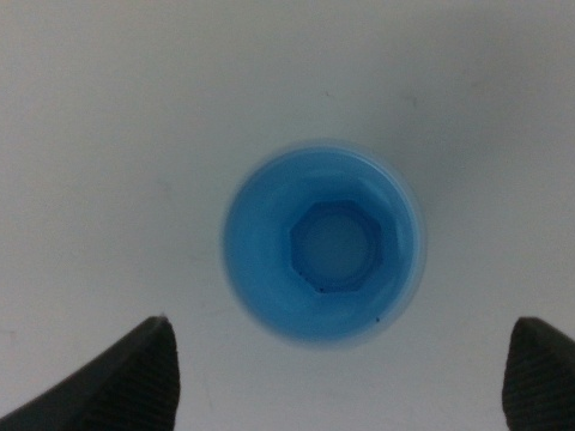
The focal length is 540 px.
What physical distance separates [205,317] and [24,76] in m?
0.16

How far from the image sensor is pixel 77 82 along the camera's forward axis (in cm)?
28.7

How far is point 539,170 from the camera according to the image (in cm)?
24.7

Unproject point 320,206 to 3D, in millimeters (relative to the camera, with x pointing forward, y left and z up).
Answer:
(257, -16, 4)

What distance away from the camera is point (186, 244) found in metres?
0.27

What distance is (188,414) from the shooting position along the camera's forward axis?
261 millimetres

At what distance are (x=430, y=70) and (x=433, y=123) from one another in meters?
0.03

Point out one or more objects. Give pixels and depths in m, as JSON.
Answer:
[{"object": "cup", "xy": [324, 244], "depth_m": 0.258}]

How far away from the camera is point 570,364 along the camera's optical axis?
0.09 meters

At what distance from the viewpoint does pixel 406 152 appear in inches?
10.12

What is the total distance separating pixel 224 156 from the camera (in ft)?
0.89

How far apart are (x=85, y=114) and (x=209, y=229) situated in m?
0.09

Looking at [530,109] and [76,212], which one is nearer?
[530,109]

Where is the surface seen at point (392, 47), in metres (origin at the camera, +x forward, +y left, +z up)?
(0.263, -0.051, 0.082)

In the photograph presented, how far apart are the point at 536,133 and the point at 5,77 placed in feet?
0.89

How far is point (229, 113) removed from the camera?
272 millimetres

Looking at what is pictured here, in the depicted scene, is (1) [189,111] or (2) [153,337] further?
(1) [189,111]
